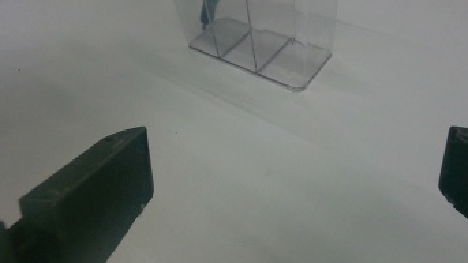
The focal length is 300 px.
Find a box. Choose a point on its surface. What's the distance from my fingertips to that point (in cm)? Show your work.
Where the fingertips would meet: at (290, 135), depth ≈ 11.2 cm
Box: at (287, 17), depth ≈ 18.9 cm
Ahead = object depth - fingertip depth = 18.9 - 11.2 = 7.7 cm
Right of the fingertips ≈ 0.4 cm
Down from the fingertips ≈ -7.1 cm
Distance = √(ahead² + right² + down²) = √(7.7² + 0.4² + (-7.1)²) = 10.5 cm
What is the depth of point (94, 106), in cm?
24.4
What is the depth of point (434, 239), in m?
0.159
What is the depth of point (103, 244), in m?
0.066
